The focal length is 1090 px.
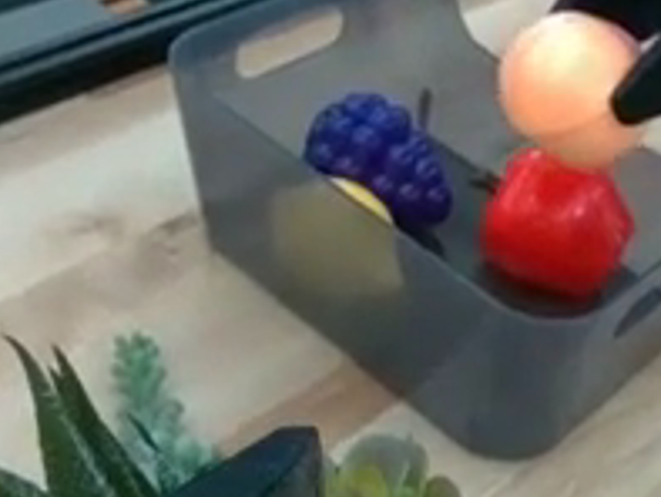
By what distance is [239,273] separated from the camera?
446 millimetres

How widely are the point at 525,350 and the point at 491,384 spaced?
23mm

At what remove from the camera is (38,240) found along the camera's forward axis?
456 millimetres

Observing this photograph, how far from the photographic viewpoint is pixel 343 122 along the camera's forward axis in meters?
0.44

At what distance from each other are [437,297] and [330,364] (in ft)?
0.26

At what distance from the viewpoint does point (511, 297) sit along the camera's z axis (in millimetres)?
432

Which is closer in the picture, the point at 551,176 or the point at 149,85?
the point at 551,176

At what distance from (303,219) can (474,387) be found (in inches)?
3.35

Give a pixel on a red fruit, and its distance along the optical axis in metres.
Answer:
(558,223), 0.406 metres

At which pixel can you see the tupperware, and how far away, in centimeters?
(437,199), 44.4 centimeters

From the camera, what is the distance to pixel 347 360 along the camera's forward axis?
16.31 inches

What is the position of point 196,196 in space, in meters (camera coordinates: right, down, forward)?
(-0.055, -0.022, 0.480)

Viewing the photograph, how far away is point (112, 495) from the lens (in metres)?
0.24

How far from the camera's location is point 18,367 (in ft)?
1.34

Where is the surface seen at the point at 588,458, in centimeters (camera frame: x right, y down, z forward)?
(9.4, 7.6, 38.2)

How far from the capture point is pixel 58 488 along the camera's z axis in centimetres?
24.0

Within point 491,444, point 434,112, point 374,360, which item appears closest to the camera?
point 491,444

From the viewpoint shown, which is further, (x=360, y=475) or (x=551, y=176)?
(x=551, y=176)

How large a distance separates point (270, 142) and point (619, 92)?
12.2 cm
